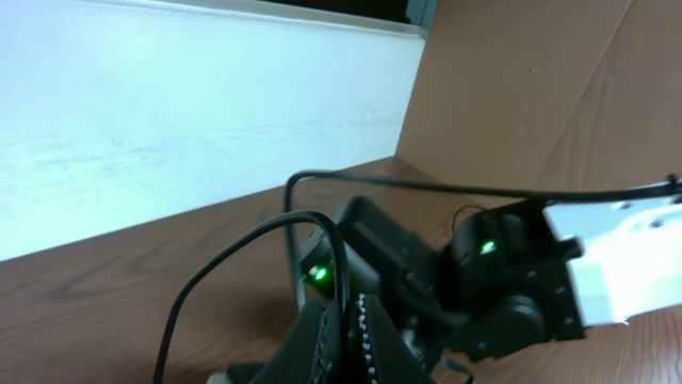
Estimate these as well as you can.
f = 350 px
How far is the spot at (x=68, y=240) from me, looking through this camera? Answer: 21.1 inches
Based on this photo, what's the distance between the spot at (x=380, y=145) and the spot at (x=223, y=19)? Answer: 24.0 inches
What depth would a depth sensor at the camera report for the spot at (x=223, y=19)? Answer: 21.5 inches
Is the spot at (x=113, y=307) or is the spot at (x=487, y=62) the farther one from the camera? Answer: The spot at (x=487, y=62)
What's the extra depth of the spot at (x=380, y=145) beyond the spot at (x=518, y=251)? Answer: 33.8 inches
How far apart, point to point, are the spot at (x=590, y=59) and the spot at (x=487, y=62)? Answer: 8.6 inches
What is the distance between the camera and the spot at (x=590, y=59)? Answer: 28.2 inches
